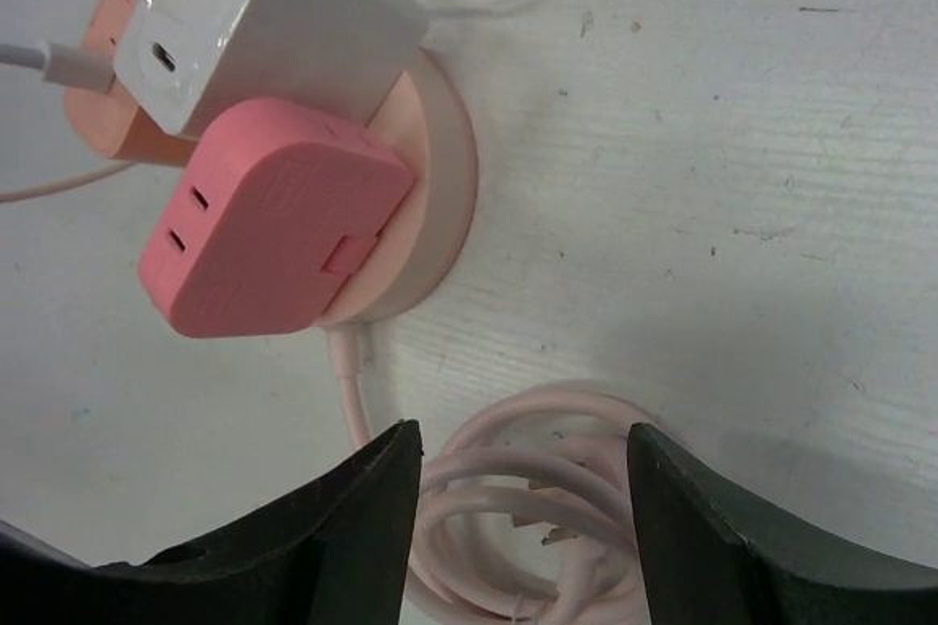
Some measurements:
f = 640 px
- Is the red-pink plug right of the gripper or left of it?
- left
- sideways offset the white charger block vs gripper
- left: 1.9 inches
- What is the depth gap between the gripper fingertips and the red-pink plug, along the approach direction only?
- ~1.7 inches
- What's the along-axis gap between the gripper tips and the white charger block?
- ~2.8 inches
